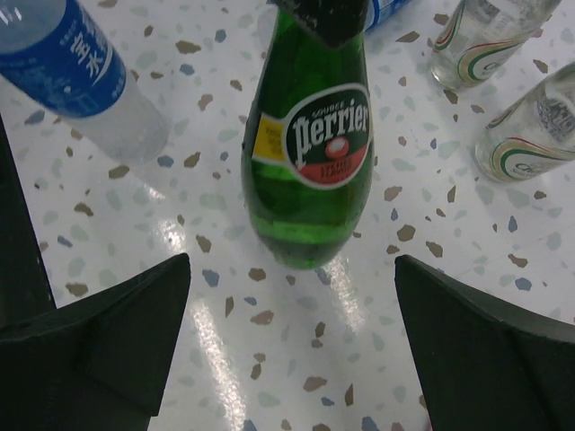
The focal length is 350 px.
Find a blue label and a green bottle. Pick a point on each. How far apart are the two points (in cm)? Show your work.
Blue label: pixel (76, 63), depth ~ 20.5 cm
Green bottle: pixel (310, 153), depth ~ 13.4 cm
Difference across the image ~ 14.9 cm
Depth difference = 20.5 - 13.4 = 7.1 cm
Straight-line distance = sqrt(difference across the image**2 + depth difference**2) = sqrt(14.9**2 + 7.1**2) = 16.5 cm
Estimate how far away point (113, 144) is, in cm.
29.6
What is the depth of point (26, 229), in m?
0.323
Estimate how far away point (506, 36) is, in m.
0.274
